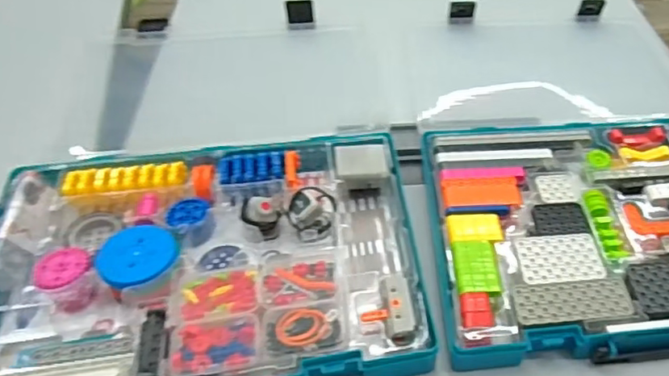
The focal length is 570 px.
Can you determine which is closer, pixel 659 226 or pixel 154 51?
pixel 659 226

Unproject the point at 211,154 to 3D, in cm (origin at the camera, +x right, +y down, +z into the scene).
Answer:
(-11.9, -3.5, 61.8)

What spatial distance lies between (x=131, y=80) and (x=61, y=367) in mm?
376

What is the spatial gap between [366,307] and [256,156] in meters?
0.197

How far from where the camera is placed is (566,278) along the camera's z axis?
47.5cm

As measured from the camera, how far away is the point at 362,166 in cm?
58.7

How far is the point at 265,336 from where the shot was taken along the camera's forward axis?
483mm

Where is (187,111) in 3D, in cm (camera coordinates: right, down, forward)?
(-16.5, -9.0, 72.3)

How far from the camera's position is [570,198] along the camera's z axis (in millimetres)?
535

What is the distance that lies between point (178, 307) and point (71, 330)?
9.0 cm

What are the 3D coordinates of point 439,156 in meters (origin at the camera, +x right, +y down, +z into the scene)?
(0.111, -0.033, 0.591)

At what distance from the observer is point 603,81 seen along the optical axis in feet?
2.344

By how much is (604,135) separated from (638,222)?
0.407ft

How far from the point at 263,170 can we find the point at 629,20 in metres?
0.571

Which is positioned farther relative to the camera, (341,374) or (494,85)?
(494,85)

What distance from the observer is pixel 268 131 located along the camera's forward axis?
73.9 centimetres

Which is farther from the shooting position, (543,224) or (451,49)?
(451,49)

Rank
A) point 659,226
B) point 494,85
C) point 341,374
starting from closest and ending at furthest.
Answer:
1. point 341,374
2. point 659,226
3. point 494,85

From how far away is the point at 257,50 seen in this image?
789 mm

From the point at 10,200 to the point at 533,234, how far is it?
470 millimetres

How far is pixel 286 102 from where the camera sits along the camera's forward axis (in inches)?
29.93

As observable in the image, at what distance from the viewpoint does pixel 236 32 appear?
2.632ft

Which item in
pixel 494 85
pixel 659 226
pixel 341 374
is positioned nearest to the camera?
pixel 341 374
